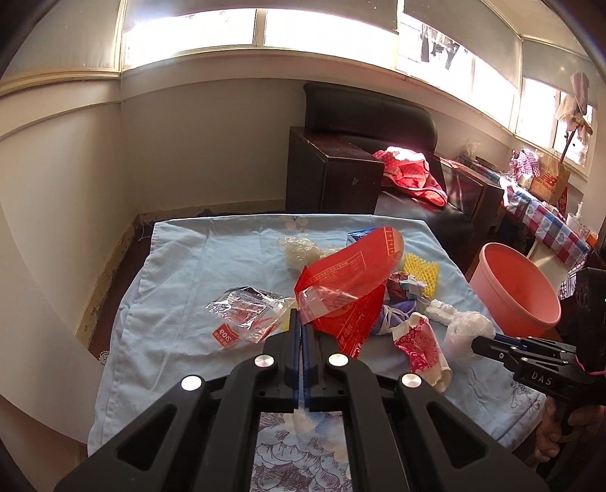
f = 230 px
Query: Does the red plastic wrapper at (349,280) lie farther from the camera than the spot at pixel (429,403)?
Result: yes
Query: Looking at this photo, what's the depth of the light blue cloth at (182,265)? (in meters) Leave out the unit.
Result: 0.310
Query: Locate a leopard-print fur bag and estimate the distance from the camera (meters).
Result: leopard-print fur bag not visible
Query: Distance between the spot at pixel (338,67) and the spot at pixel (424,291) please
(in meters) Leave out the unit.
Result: 1.226
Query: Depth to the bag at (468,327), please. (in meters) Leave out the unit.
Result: 0.189
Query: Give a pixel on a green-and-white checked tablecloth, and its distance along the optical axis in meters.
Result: not in view
